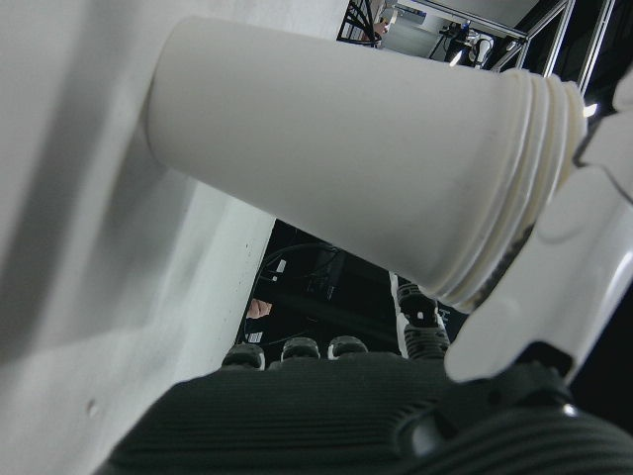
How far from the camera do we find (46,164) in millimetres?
109

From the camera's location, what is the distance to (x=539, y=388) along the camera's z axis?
0.225ft

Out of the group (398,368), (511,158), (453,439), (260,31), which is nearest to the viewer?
(453,439)

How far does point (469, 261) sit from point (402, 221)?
0.023 metres

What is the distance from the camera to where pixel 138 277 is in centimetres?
19.0

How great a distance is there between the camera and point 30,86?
9.5cm

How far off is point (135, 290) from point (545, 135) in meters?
0.162

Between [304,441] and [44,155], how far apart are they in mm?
87

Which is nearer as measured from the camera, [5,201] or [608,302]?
[608,302]

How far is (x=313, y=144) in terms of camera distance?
0.136 m

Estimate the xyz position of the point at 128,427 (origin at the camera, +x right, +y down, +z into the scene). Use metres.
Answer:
(-0.105, 0.104, 0.254)

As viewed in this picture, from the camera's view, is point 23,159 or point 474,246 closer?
point 23,159

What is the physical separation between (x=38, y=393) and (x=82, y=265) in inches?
1.66

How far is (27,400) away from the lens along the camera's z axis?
137 mm

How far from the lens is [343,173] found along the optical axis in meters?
0.136

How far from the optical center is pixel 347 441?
77 mm

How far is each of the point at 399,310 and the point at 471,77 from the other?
90 millimetres

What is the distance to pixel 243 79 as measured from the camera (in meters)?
0.140

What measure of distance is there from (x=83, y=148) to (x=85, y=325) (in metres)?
0.067

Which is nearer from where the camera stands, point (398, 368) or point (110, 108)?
point (398, 368)

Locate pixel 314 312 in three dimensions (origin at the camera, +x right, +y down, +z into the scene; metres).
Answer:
(-0.006, 0.108, 0.694)

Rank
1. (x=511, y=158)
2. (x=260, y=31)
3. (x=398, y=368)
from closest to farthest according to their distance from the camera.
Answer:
(x=398, y=368)
(x=511, y=158)
(x=260, y=31)

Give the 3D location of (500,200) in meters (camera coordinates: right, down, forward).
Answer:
(0.051, -0.011, 0.127)
